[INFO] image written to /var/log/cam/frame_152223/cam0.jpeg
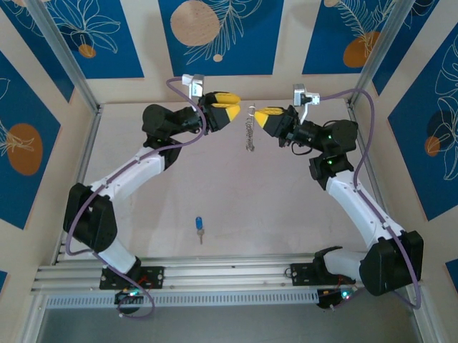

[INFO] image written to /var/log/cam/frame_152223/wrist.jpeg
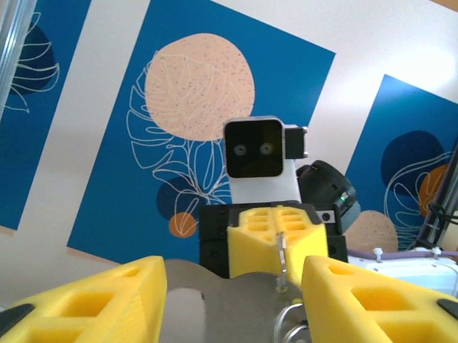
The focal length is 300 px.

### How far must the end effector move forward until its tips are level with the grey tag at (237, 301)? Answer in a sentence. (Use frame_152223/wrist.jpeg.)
Along the gripper's pointing direction, the grey tag at (237, 301) lies ahead of the fingertips by 2.2 centimeters.

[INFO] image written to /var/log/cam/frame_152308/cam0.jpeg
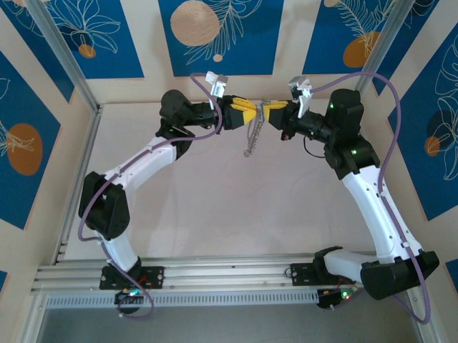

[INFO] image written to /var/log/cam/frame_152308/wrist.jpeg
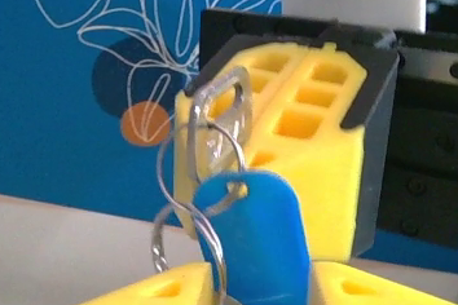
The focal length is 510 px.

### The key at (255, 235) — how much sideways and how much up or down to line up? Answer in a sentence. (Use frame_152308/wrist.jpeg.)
To center the key at (255, 235) on the tool axis, the gripper moves 0.1 centimeters to the left and 0.4 centimeters up.

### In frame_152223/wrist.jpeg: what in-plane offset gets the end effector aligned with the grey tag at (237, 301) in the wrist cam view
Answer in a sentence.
In the wrist camera view, aligning the jaws with the grey tag at (237, 301) takes a move of 0.2 centimeters to the right and 4.0 centimeters down.

